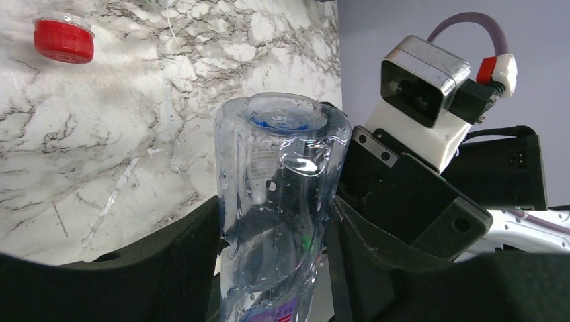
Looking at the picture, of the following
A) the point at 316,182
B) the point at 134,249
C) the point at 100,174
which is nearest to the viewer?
the point at 134,249

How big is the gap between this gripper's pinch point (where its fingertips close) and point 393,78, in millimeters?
94

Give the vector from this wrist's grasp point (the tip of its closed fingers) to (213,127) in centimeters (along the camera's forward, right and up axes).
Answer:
(22.2, -8.7, 6.6)

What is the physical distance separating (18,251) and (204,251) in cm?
18.6

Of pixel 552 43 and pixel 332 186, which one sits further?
pixel 552 43

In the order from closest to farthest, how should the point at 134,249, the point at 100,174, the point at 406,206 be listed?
the point at 134,249, the point at 406,206, the point at 100,174

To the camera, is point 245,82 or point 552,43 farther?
point 552,43

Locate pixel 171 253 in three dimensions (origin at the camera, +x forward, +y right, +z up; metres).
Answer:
(0.080, -0.032, -0.024)

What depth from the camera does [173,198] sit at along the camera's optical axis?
32.1 centimetres

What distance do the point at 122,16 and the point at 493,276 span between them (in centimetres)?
32.5

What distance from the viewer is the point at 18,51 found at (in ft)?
0.659

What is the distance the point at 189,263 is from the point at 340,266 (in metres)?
0.053

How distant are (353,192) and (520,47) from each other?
69.9 centimetres

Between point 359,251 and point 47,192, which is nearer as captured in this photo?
point 359,251

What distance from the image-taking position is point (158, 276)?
0.233 feet

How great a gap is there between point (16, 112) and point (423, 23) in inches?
31.59

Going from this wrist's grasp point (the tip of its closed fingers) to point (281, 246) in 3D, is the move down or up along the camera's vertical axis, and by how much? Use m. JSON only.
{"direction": "down", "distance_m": 0.018}

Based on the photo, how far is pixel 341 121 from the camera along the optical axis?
0.140 meters

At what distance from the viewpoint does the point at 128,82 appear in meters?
0.271

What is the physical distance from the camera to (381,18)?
76.3 centimetres

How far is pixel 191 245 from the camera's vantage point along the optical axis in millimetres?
95

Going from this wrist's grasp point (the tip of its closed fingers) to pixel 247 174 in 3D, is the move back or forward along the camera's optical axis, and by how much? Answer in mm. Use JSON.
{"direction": "back", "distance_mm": 30}

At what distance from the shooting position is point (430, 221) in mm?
166

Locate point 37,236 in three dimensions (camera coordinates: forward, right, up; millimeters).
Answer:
(213, -185, -53)

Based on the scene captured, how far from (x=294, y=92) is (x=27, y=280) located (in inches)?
21.68

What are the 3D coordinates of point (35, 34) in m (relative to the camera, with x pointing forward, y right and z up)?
(0.184, -0.161, 0.083)

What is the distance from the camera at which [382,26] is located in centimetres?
76.5
